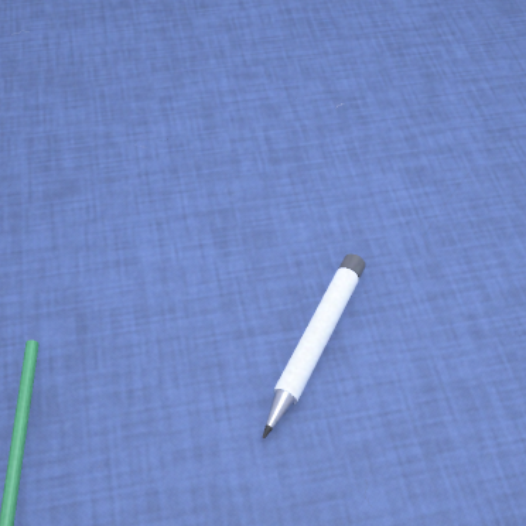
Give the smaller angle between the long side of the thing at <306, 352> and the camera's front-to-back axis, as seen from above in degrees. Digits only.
26
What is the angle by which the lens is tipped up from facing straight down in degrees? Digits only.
38
